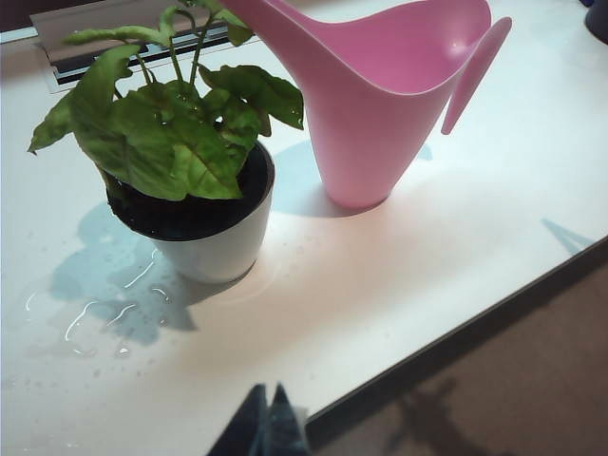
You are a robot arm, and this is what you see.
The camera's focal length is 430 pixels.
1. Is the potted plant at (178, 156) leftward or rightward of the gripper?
Left!
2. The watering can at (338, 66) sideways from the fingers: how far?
1.0 inches to the right.
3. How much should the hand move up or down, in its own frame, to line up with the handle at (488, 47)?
Move 1.3 inches up.
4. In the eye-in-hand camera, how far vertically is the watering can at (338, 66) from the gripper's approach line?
Nudge it 1.2 inches up.
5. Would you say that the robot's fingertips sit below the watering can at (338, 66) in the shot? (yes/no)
Yes.
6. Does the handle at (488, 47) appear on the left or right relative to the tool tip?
Confirmed: right.
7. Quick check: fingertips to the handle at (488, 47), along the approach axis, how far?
Around 14.4 inches to go.
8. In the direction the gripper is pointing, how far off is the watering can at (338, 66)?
The watering can at (338, 66): 11.0 inches.
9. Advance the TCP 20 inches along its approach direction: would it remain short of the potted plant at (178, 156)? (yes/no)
No
